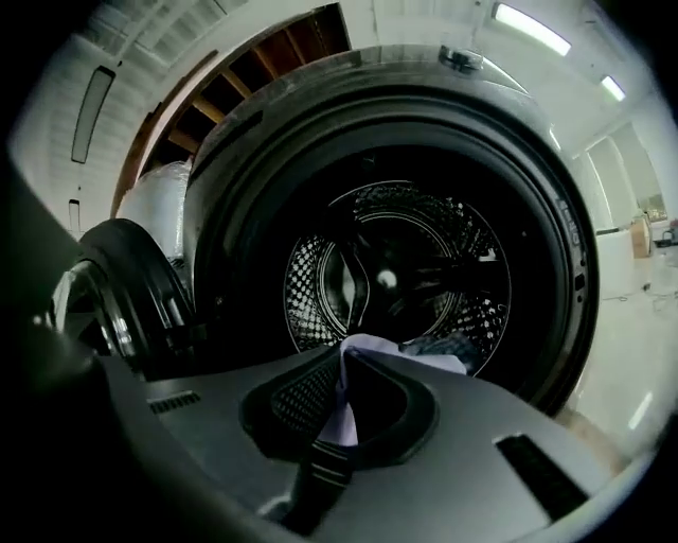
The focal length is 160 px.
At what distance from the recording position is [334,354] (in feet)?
0.32

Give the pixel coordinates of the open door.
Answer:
[128,287]

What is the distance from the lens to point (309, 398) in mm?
74

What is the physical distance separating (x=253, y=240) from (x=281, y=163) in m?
0.09

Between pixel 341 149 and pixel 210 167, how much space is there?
191 millimetres

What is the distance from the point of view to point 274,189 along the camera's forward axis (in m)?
0.14

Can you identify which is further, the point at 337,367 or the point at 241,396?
the point at 337,367

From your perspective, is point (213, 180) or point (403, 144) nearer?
point (403, 144)

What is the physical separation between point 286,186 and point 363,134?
0.09m

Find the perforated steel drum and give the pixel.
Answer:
(319, 277)

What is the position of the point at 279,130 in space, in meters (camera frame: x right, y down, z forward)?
(-0.069, -0.149, 0.133)

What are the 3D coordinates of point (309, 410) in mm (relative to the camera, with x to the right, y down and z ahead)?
(-19, 80, 73)

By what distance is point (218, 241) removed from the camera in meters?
0.16

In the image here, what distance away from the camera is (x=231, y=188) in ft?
0.49

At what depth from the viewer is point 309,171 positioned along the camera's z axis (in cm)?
13.4

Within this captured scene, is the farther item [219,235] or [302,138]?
[219,235]

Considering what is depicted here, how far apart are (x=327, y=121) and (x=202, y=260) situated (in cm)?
21.0

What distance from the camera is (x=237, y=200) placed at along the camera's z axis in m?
0.15

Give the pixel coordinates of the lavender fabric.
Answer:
[337,423]

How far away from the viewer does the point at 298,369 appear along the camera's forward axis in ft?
0.24
